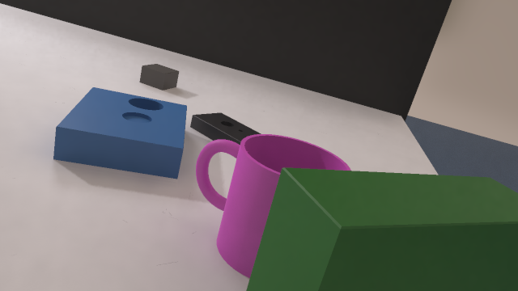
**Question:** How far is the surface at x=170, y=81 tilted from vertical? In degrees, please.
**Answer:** 0 degrees

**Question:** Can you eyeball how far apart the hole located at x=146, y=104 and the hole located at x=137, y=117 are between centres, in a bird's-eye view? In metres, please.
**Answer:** 0.05 metres

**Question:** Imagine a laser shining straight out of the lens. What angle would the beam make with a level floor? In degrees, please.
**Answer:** 20 degrees

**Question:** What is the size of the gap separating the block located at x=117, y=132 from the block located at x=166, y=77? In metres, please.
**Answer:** 0.16 metres

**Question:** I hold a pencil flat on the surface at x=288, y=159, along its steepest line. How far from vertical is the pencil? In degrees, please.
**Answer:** 0 degrees

